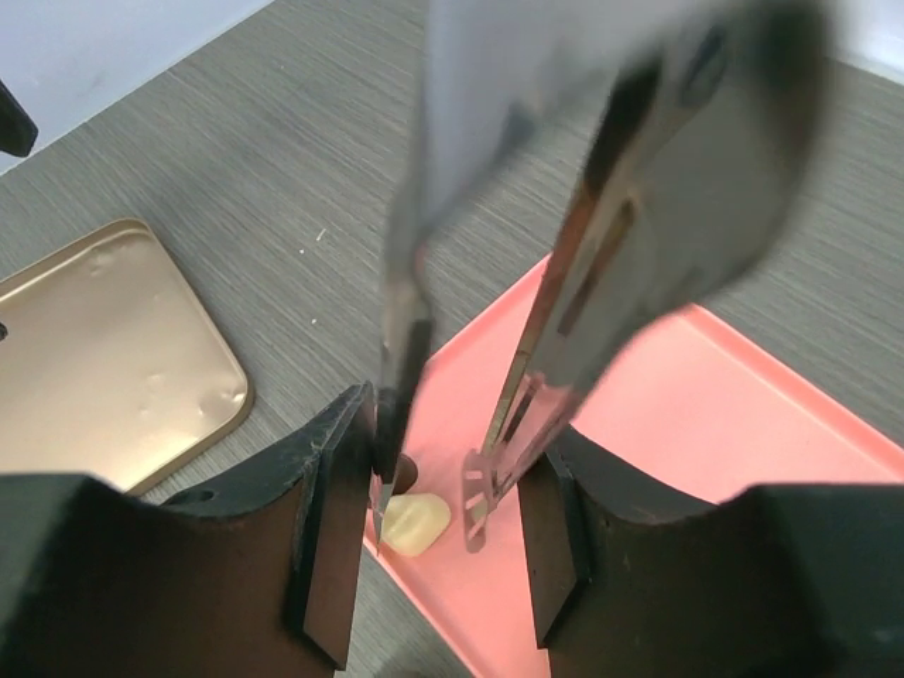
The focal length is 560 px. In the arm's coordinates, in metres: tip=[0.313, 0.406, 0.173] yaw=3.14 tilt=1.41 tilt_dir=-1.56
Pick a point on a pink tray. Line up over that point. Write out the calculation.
Pink tray: at (739, 420)
Where the gripper would land: (472, 523)
Error right in the image ≈ 0.142 m
Error up in the image ≈ 0.050 m
Image right, in the arm's axes = (cos(yaw), sin(yaw)) = (cos(3.14), sin(3.14)) = (-1.000, 0.002)
Image up, in the arm's axes = (-sin(yaw), cos(yaw)) = (-0.002, -1.000)
Move = error right × image right + error up × image up = 0.142 × (-1.000, 0.002) + 0.050 × (-0.002, -1.000) = (-0.142, -0.050) m
Target = tip + move = (0.313, 0.406) + (-0.142, -0.050) = (0.171, 0.356) m
Length of the move = √((-0.142)² + (-0.050)²) = 0.151 m
Lined up before moving (within 0.02 m)? 0.151 ≥ 0.02, so no
